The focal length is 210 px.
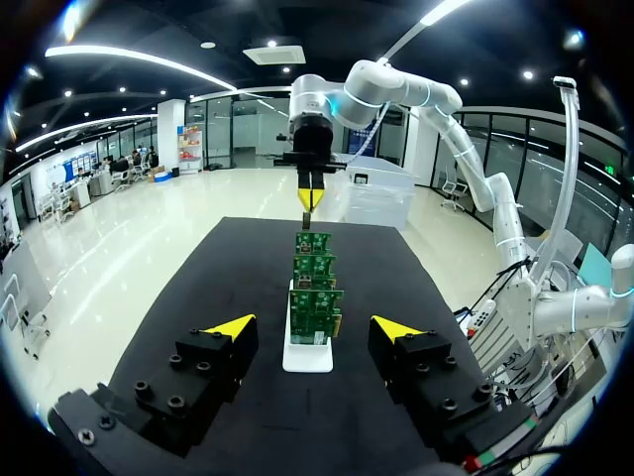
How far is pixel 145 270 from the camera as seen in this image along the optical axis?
1480 millimetres

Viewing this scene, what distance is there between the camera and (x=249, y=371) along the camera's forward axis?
0.27m

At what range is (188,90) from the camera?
3.70m

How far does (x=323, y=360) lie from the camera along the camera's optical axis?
29.8cm

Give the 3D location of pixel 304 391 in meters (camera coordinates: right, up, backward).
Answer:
(-0.021, -0.222, -0.252)

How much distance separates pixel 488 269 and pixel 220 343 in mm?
2918

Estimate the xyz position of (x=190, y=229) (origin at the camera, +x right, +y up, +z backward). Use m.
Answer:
(-1.592, 0.146, -2.237)

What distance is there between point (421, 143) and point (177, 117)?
673.3cm

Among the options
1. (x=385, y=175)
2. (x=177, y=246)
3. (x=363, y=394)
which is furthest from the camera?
(x=385, y=175)

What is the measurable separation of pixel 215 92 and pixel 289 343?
256.40 inches

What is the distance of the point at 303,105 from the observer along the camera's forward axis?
1.171ft

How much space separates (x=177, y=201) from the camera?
3044 millimetres

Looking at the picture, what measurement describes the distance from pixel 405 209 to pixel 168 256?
2821 mm

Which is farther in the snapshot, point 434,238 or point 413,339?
point 434,238

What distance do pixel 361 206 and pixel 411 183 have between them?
734 mm

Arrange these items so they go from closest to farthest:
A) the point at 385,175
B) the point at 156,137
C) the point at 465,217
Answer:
the point at 385,175
the point at 465,217
the point at 156,137

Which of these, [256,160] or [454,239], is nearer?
[454,239]

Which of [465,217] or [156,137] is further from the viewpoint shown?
[156,137]

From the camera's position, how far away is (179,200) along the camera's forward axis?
10.125ft

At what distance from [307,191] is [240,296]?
0.26 meters

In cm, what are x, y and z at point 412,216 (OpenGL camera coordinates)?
(157.7, 41.7, -326.0)

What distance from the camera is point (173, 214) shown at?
2573 millimetres

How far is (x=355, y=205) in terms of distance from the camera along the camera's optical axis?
7.929 feet
